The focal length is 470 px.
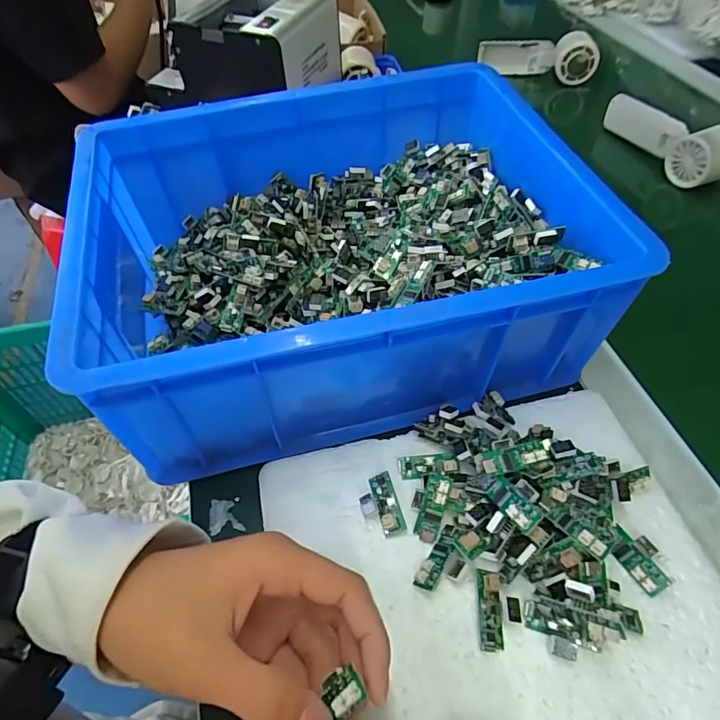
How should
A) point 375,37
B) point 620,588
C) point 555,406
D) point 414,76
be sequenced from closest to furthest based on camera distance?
point 620,588, point 555,406, point 414,76, point 375,37

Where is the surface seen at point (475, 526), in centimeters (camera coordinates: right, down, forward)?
(6.6, 9.5, 27.1)

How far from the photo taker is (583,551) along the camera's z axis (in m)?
0.248

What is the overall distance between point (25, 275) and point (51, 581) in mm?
1565

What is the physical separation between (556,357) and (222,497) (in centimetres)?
24.9

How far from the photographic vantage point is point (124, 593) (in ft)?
0.688

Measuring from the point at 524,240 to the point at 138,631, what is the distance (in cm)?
30.4

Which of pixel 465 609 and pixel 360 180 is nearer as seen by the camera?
pixel 465 609

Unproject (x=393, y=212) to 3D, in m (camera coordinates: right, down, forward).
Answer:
(0.029, -0.131, 0.419)

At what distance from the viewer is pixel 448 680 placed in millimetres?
243

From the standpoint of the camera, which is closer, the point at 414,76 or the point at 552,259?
the point at 552,259

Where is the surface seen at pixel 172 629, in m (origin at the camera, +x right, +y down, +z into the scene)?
(-0.078, 0.112, 0.197)

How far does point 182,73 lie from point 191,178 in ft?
0.539

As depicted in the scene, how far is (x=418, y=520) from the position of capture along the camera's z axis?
28.7 cm

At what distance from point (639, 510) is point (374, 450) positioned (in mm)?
167

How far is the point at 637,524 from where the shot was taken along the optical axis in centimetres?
28.5

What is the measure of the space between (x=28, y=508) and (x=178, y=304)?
16.3cm

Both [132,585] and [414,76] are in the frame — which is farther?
[414,76]

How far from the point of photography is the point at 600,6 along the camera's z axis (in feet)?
2.759

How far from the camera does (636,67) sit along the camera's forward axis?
0.818m

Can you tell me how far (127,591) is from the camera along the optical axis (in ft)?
0.691

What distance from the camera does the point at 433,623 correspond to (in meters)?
0.258

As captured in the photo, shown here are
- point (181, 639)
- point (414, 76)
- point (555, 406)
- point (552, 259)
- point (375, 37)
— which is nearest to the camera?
point (181, 639)
